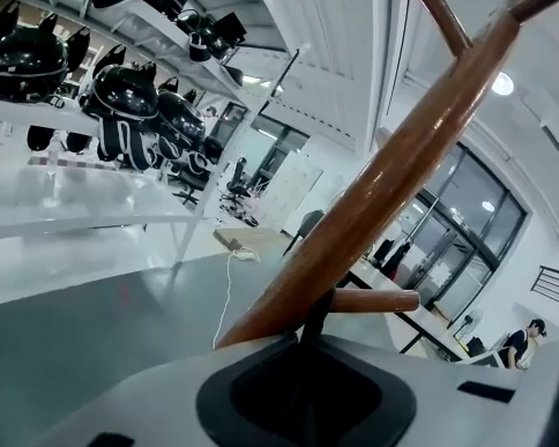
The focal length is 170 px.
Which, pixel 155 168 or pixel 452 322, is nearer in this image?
pixel 155 168

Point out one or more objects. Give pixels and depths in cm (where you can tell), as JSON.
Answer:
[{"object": "peg", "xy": [381, 299], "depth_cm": 10.6}, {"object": "pole", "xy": [390, 181], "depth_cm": 7.5}, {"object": "thin black strap", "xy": [312, 330]}]

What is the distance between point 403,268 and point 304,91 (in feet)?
14.15

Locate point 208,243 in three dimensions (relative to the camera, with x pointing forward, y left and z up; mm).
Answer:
(2151, 907, -234)

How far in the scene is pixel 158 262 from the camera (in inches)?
46.82

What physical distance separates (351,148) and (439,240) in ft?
9.81

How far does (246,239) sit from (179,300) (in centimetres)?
162.8

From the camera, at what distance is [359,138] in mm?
2944

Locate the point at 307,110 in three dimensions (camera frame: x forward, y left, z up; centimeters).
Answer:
(367.0, -58.6, 261.6)

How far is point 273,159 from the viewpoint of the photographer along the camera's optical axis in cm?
475.9

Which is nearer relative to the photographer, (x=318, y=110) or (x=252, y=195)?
(x=318, y=110)

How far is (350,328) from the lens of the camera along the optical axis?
5.248 feet

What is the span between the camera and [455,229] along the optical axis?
2.90 metres

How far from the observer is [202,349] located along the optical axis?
2.363ft

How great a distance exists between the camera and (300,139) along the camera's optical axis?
446.3 cm

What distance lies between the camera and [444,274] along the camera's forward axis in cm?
292.7

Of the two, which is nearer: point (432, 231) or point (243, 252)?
point (243, 252)

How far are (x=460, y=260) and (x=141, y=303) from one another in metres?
5.43
